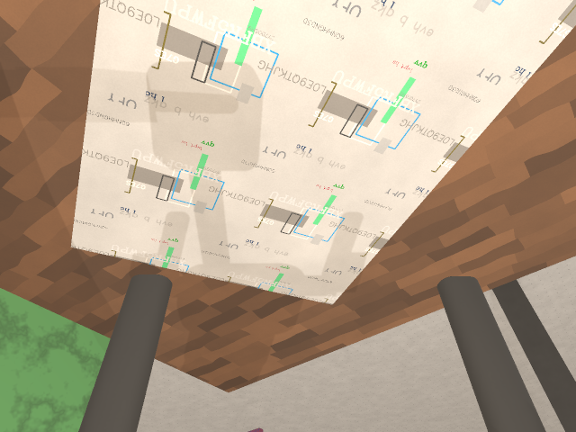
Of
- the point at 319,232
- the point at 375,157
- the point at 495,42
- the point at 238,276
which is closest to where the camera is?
the point at 495,42

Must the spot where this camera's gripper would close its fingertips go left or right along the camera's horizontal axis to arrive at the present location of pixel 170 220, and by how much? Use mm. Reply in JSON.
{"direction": "left", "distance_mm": 85}

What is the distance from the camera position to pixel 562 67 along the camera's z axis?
0.212 meters

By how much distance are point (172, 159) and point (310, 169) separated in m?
0.083

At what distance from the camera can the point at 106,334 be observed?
364mm

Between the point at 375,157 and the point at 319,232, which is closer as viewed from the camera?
the point at 375,157

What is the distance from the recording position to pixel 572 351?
211.6 cm

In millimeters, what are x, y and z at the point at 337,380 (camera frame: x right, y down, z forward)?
(273, 899, 2205)

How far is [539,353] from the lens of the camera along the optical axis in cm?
141.1

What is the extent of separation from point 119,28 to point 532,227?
0.968 ft

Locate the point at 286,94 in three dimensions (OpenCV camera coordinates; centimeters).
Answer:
(-0.1, -6.5, 21.3)

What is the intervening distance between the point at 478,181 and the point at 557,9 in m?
0.104

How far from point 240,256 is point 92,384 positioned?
0.444 metres

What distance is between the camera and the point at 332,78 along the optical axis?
0.685ft

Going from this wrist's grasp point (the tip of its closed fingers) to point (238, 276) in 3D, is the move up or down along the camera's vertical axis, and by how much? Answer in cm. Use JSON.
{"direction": "down", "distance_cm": 2.5}

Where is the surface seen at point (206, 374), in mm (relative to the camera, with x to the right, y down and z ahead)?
(-86, 169, 428)

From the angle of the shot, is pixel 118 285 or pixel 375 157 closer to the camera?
pixel 375 157

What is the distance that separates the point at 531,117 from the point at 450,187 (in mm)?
60

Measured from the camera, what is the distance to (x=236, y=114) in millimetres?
220

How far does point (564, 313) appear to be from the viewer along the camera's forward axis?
1.852 m

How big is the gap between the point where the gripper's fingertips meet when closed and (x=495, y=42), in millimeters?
160

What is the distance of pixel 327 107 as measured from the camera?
22.0 centimetres

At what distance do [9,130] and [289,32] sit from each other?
16.0 cm

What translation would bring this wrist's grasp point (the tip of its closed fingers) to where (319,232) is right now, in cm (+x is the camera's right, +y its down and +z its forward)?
(1.6, -1.1, 15.2)

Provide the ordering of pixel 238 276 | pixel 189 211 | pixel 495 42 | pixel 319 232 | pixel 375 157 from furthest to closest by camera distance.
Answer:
pixel 238 276, pixel 319 232, pixel 189 211, pixel 375 157, pixel 495 42

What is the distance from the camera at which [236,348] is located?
0.393 metres

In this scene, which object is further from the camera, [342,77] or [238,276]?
[238,276]
